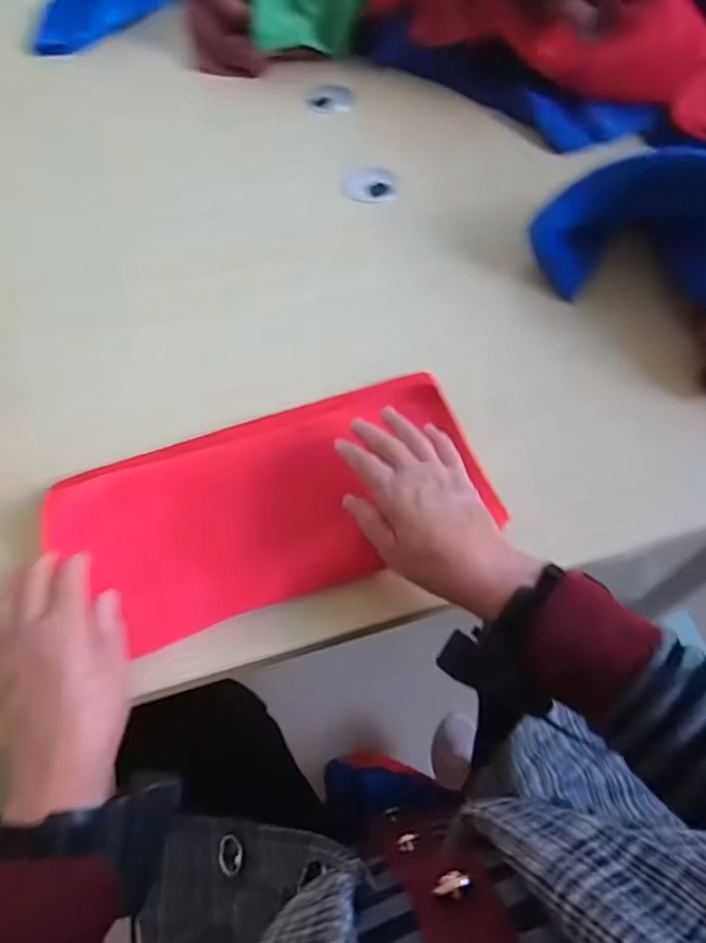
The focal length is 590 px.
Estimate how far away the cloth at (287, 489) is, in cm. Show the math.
Endpoints: (44, 549), (449, 405)
Physical size ≈ 33.4 cm
Size in pixels = √((449 - 44)² + (549 - 405)²) = 430 px
Depth = focal length · physical size / size in pixels = 590 · 33.4 / 430 = 45.8 cm
